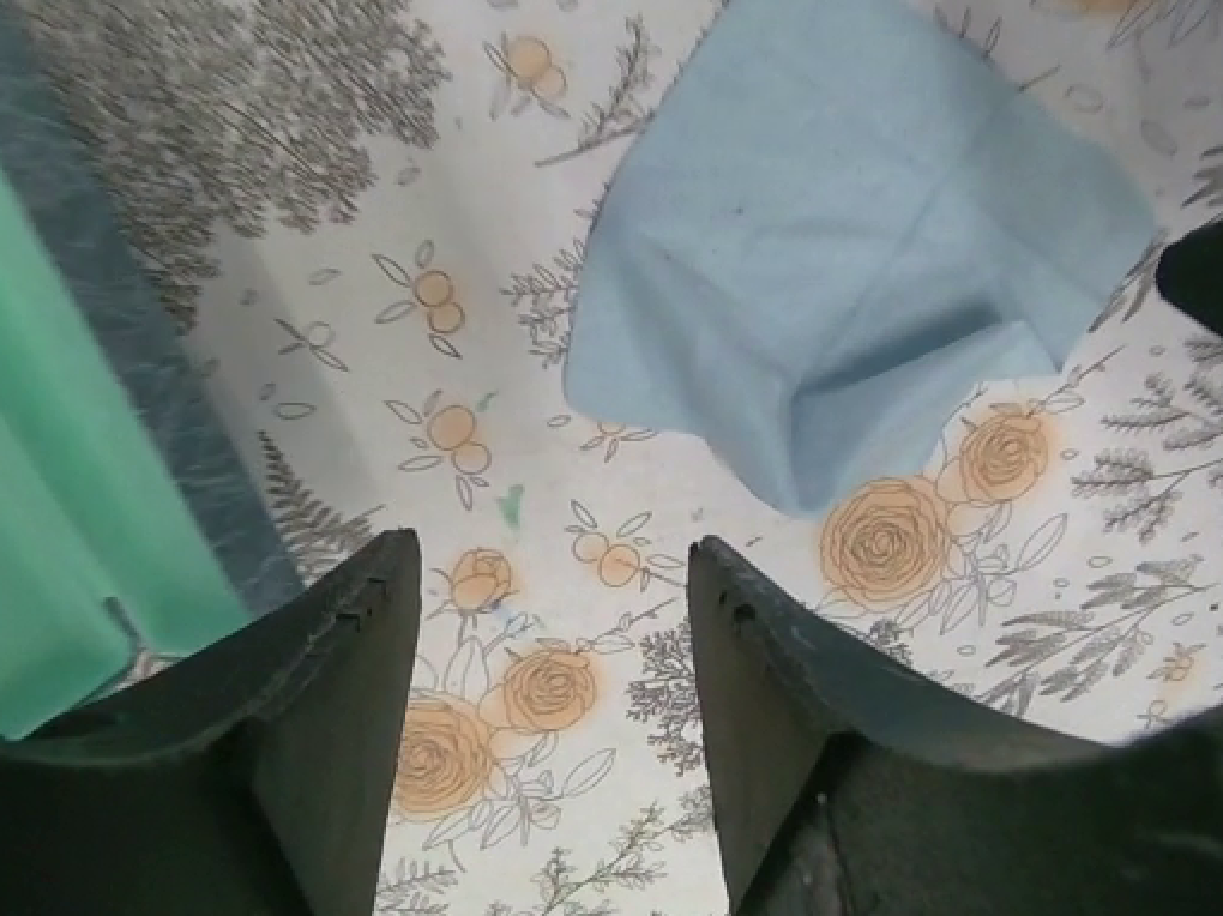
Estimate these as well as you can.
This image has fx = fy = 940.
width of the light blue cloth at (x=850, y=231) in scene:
0.117 m
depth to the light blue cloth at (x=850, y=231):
0.247 m
